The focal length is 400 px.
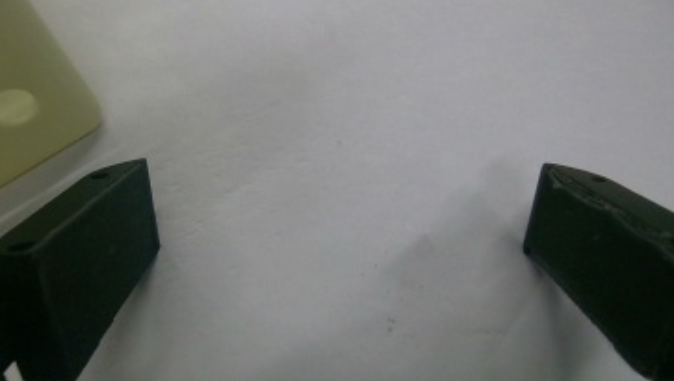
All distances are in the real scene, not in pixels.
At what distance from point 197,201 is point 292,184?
0.96 inches

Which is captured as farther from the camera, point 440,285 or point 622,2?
point 622,2

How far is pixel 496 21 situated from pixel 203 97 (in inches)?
3.81

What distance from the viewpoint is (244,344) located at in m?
0.087

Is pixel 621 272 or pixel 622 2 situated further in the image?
pixel 622 2

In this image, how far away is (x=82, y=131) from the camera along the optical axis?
0.102 meters

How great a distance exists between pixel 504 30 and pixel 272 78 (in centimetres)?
7.7

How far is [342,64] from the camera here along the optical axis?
0.399 feet

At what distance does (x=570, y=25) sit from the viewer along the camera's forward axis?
0.135 metres

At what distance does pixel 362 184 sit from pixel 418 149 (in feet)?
0.062

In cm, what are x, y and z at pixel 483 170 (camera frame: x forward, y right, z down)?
(11.0, 3.9, -0.5)

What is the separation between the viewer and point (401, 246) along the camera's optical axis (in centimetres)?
9.9

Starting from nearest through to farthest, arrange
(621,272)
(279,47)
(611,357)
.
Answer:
(621,272)
(611,357)
(279,47)

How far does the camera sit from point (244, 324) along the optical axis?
89 millimetres

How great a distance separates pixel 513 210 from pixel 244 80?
8.2 cm

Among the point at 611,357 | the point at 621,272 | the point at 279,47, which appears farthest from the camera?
the point at 279,47

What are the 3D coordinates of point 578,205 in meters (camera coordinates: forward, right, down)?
(0.075, 0.043, 0.003)

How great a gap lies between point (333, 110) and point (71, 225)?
0.073m

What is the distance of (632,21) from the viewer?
0.138m

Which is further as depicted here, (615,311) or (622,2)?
(622,2)

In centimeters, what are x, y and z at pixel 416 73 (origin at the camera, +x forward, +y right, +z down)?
(12.2, 2.4, -3.5)

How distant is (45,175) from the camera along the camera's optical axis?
10.1 centimetres

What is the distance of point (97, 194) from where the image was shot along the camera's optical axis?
6.9 cm
